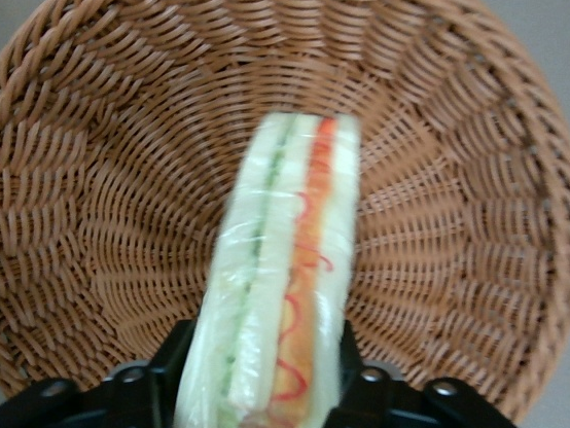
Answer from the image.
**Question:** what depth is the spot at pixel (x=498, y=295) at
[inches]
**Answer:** Looks like 7.9 inches.

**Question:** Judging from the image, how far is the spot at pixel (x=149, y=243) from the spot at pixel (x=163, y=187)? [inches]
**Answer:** roughly 1.3 inches

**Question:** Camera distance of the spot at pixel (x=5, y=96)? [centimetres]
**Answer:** Around 17.5 centimetres.

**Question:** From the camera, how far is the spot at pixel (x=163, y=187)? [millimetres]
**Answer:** Looks like 221 millimetres.

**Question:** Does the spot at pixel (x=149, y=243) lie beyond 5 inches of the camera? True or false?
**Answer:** True.

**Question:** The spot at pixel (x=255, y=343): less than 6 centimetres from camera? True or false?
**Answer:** False.

